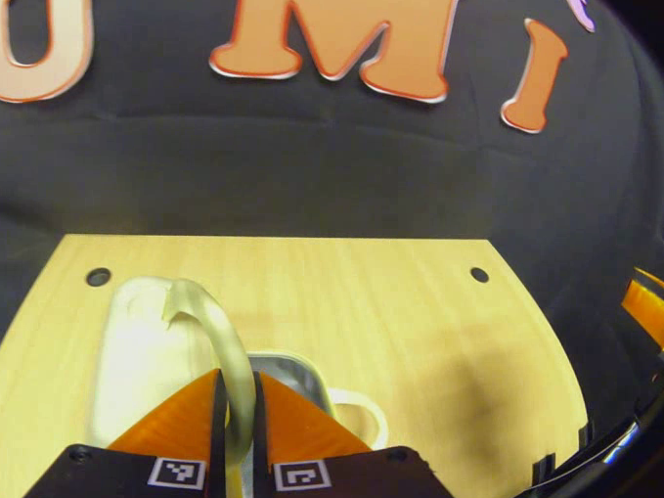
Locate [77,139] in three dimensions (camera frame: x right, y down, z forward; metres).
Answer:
(-0.431, -0.227, 0.383)

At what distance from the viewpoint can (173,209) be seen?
0.55m

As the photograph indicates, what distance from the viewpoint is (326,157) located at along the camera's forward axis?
20.72 inches

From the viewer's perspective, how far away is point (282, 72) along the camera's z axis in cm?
40.2

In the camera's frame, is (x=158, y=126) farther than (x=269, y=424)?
Yes

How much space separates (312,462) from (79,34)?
57.8 centimetres

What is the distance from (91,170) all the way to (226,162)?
268mm

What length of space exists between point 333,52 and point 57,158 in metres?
0.54

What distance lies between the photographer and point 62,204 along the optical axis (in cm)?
46.1

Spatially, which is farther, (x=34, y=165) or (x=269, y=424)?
(x=34, y=165)

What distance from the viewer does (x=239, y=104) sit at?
1.443 feet

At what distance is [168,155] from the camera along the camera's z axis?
474 millimetres

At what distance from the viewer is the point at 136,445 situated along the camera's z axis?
66 millimetres

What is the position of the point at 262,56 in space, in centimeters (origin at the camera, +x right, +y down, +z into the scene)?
(-7.9, -32.3, 37.5)

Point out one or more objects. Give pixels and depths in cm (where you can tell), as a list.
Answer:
- wooden table [419, 315]: 50.8 cm
- small cream suitcase [144, 354]

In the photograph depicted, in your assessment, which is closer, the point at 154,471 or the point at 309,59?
the point at 154,471

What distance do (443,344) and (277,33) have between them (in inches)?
23.05

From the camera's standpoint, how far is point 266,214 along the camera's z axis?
23.75 inches
